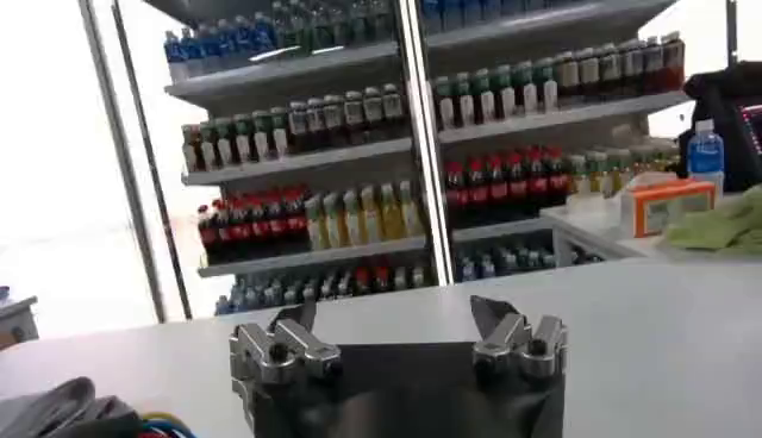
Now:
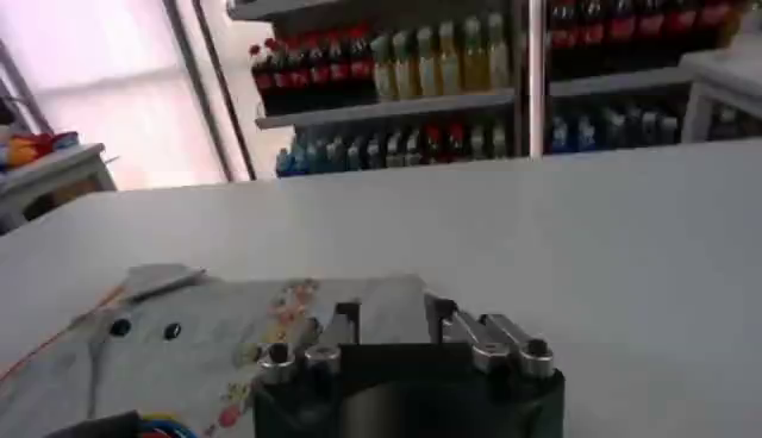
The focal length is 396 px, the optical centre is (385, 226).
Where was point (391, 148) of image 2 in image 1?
[324, 290]
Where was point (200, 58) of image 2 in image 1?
[149, 217]
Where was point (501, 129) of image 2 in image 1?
[420, 269]
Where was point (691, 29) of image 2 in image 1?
[545, 191]
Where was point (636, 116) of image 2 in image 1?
[524, 254]
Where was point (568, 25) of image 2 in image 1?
[460, 188]
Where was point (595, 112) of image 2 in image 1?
[495, 252]
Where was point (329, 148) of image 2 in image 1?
[267, 292]
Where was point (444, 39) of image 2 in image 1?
[365, 199]
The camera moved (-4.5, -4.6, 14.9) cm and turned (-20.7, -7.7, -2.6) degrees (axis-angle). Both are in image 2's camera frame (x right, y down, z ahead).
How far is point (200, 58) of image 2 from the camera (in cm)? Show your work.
Match in image 1: (149, 217)
Lens distortion: small
Corrected for the turn = (149, 217) rotated by (20.7, 7.7, 2.6) degrees = (205, 62)
Parallax in x = 205 - 200 = 5 px, too small to triangulate
Depth by eye: about 203.7 cm
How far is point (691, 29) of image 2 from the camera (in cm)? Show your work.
Match in image 1: (545, 191)
Lens distortion: small
Corrected for the turn = (545, 191) rotated by (20.7, 7.7, 2.6) degrees = (638, 37)
Parallax in x = 638 - 691 = -53 px
Pixels from centre = 638 - 385 = 253 px
Depth = (focal length * move right - pixels from centre * move ahead) / parallax = (396 * (-4.5) - 253 * 14.9) / (-53) = (-1782 - 3769.7) / (-53) = -5551.7 / (-53) = 104.7 cm
